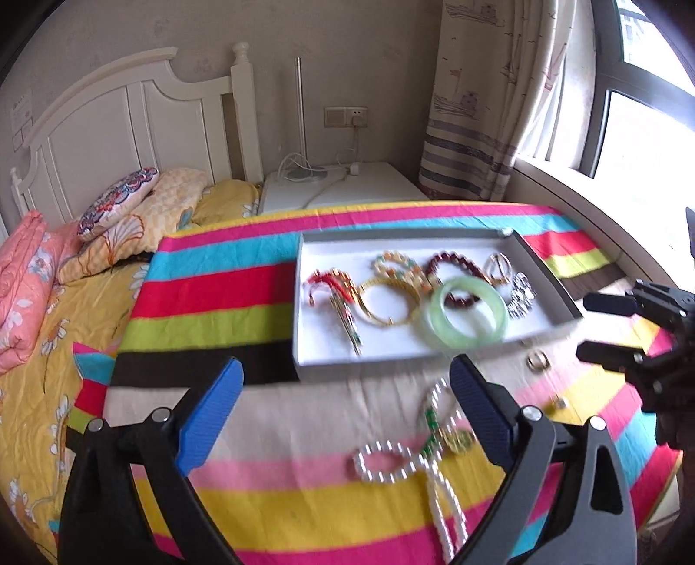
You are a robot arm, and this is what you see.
**Question:** Order pixel (471, 483) and pixel (379, 220) by distance to the camera: which is closest?
**Answer:** pixel (471, 483)

**Question:** Of pixel (289, 339) and pixel (328, 80), which is a longer way from the camera?
**Answer:** pixel (328, 80)

**Question:** What is the true 3D distance from pixel (471, 483) to pixel (328, 80) in cm? Leave out the unit.
**Answer:** 116.1

**Question:** Depth ordering question: pixel (515, 132) in front of pixel (354, 510) relative to the camera? (yes/no)
**Answer:** No.

